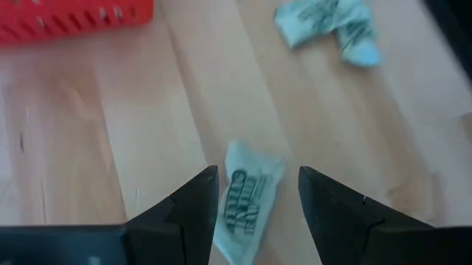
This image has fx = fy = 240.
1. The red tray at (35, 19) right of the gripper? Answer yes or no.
no
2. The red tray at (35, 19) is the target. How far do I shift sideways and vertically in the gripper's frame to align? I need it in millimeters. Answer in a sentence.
The alignment correction needed for the red tray at (35, 19) in the end effector's frame is 105 mm to the left and 68 mm up.
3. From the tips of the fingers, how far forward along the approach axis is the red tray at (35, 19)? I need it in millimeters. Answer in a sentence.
Counting only the direction the gripper points, the red tray at (35, 19) is ahead of the jaw tips by 25 mm.
